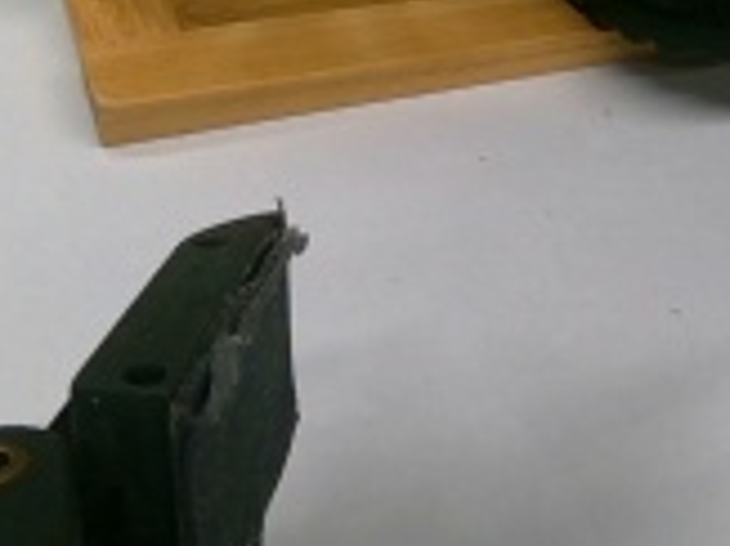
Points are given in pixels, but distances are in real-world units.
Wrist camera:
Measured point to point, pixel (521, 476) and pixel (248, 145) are 8.4 cm apart.
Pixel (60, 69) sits 20.0 cm from the camera.
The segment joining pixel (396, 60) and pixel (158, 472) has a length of 14.2 cm.
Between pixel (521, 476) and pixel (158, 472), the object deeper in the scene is pixel (521, 476).
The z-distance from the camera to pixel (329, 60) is 19.6 cm.
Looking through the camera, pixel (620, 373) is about 15.9 cm away.
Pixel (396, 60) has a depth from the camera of 19.9 cm.
